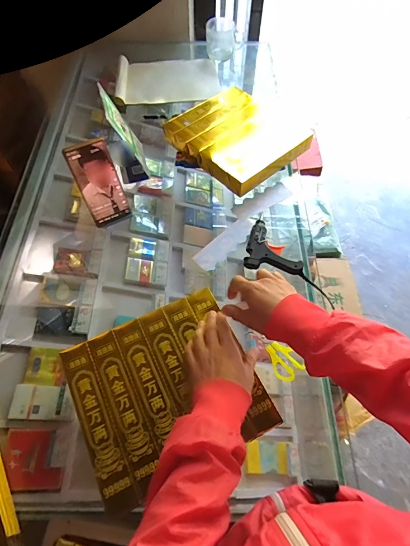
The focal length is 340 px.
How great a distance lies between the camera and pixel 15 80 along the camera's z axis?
102.6cm

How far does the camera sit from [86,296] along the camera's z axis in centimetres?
65.5

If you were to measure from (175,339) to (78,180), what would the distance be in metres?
0.335

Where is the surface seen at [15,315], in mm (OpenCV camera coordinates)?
(-347, 77, 615)

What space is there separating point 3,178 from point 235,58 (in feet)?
2.609

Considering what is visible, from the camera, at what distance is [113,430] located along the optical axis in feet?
1.504

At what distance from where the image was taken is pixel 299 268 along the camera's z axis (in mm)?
595

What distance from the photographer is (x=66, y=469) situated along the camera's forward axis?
0.538 metres

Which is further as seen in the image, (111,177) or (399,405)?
(111,177)

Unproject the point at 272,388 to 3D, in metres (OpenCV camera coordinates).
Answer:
(0.140, 0.240, 0.695)

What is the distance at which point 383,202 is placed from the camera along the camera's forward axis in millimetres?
1630

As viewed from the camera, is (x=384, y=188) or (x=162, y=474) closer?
(x=162, y=474)

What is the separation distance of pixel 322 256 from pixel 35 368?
2.356ft

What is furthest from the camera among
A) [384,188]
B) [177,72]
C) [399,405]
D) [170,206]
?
[384,188]

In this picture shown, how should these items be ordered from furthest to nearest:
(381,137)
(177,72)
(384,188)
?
(381,137)
(384,188)
(177,72)

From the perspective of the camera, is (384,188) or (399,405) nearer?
(399,405)

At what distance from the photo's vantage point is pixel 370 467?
1.192m

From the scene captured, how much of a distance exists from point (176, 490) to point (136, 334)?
24.6 cm

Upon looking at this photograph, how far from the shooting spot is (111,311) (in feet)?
2.201

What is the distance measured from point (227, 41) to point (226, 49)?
0.025 meters

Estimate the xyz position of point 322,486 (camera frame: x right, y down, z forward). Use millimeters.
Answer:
(146, 265, 416)

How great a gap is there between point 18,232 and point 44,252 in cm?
7.0

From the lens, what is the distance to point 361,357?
347 mm
